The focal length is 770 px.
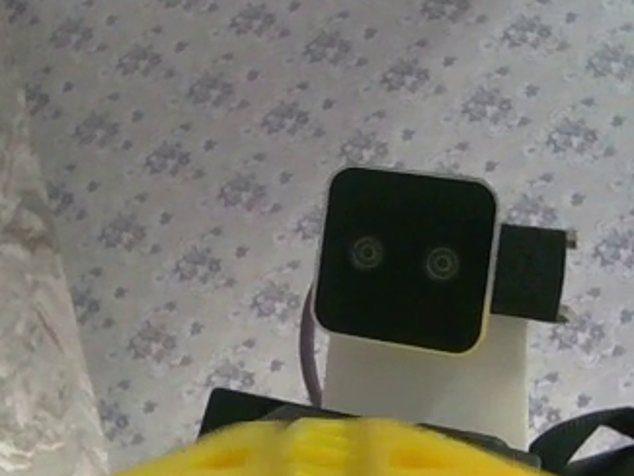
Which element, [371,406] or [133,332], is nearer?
[371,406]

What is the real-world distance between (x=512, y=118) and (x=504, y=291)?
600mm

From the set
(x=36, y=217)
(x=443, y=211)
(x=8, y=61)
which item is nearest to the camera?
(x=443, y=211)

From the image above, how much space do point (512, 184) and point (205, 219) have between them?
0.30 m

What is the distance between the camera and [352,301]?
0.614 ft

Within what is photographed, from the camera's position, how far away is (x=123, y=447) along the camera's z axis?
29.55 inches

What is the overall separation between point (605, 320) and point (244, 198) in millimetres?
362

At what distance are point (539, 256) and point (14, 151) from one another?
1.896ft

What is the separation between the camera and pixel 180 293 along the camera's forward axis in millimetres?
767

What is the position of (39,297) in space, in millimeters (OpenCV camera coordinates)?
(-225, 48, 623)

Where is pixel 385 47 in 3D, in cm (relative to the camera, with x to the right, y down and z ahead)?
(7.0, -19.6, 77.6)

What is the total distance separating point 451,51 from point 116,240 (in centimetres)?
39.2

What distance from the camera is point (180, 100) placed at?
79.6 centimetres

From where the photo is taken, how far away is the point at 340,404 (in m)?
0.20

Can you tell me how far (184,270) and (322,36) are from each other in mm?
280

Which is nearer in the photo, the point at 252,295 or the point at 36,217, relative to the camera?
the point at 36,217

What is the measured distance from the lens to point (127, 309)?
2.527 ft

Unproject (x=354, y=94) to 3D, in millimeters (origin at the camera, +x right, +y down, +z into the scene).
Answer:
(38, -147, 774)

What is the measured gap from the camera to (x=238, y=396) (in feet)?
0.60

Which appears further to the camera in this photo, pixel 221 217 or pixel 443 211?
pixel 221 217

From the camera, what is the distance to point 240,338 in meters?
0.75

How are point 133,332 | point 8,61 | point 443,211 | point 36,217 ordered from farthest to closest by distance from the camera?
point 133,332
point 8,61
point 36,217
point 443,211

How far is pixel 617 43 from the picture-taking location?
2.444 ft
